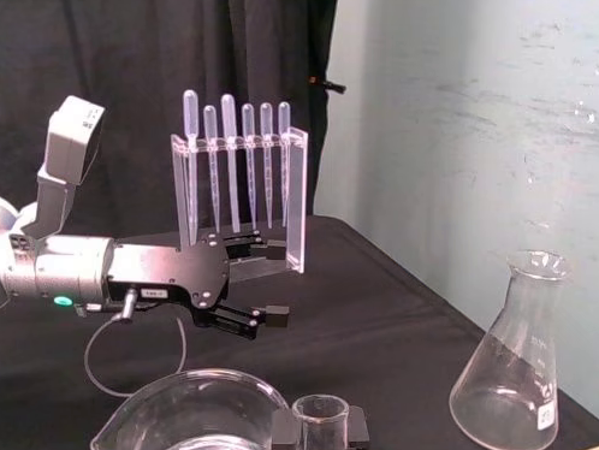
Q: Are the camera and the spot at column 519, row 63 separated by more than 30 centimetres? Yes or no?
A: Yes
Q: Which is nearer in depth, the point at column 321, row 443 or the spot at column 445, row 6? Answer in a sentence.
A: When the point at column 321, row 443 and the spot at column 445, row 6 are compared by distance to the camera, the closer is the point at column 321, row 443.
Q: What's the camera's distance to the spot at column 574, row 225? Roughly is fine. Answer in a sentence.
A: Judging by eye, the spot at column 574, row 225 is 71 centimetres from the camera.
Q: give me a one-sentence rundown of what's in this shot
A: A robot arm with a black two-finger gripper reaches over a black-covered table with a clear rack of plastic pipettes, a conical glass flask, a glass bowl and a small glass container, with a black curtain and a pale wall behind.
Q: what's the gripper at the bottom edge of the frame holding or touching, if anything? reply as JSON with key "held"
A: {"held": "small clear glass container"}
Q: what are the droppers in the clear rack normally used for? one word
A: Pipetting
